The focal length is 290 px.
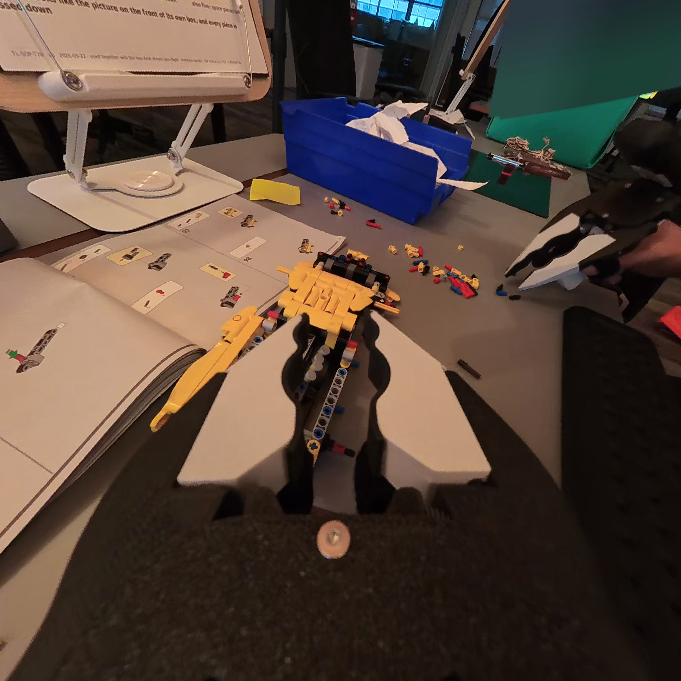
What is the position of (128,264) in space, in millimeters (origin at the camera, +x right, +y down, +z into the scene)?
(-210, -75, 282)

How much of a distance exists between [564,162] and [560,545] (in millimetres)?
1451

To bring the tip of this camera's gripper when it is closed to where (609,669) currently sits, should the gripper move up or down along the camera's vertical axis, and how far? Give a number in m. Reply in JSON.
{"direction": "down", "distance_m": 0.058}

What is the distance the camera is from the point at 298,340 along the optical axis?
11.4 centimetres

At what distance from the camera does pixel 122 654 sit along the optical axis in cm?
3.8

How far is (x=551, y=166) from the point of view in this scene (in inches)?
36.01

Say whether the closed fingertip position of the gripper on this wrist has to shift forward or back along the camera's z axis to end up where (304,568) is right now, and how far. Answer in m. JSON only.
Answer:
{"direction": "back", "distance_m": 0.107}

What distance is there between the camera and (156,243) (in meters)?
0.32

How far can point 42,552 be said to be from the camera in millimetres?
144

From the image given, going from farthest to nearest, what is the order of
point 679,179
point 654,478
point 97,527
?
point 679,179 > point 654,478 > point 97,527

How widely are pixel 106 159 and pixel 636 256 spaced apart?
2.48 meters

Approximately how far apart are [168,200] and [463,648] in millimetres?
488

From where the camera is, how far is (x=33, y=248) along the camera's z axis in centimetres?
28.6

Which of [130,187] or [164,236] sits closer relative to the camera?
[164,236]

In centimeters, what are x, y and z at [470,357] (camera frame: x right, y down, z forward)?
(13.2, 1.8, 29.1)

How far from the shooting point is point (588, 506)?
0.19 metres

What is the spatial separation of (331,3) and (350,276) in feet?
4.82

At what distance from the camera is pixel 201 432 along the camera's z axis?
0.240 ft

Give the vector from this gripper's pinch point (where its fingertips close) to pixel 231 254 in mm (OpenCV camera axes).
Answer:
(-128, -87, 182)

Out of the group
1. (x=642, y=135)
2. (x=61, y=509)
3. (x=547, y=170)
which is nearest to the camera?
(x=61, y=509)

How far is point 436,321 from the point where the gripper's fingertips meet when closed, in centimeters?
19.9

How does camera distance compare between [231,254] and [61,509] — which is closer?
[61,509]

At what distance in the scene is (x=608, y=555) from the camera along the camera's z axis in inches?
6.70

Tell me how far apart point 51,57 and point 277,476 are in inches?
14.26

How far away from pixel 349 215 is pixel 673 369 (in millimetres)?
1999

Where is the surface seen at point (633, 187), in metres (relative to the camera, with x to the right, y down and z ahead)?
(0.332, -0.174, 0.324)
